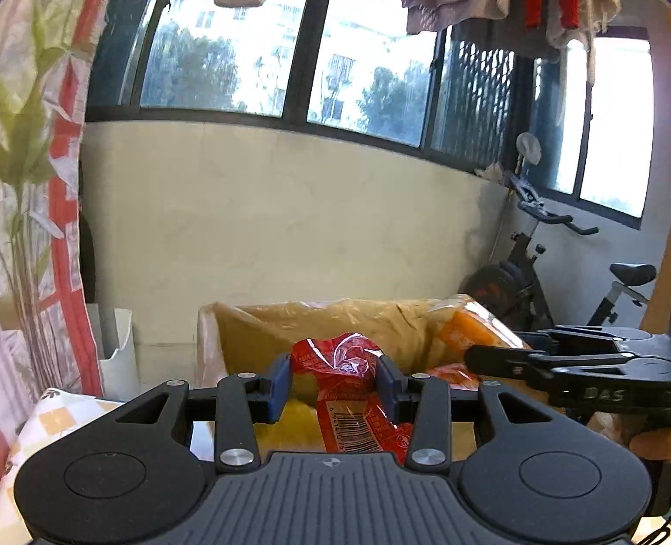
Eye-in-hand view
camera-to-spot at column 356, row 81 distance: 5 ft
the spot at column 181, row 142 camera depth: 4 ft
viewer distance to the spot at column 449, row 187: 5 ft
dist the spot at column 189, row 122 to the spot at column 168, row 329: 3 ft
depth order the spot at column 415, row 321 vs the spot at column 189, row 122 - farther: The spot at column 189, row 122
